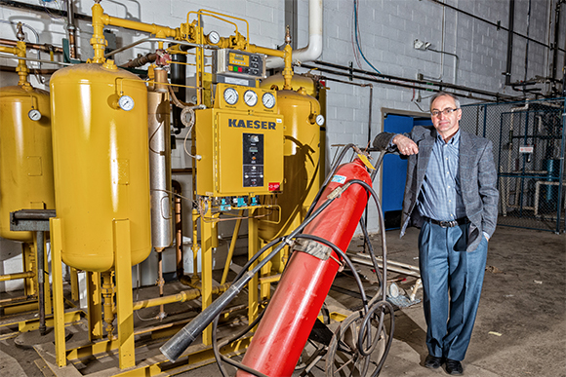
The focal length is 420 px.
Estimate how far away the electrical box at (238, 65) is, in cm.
258.6
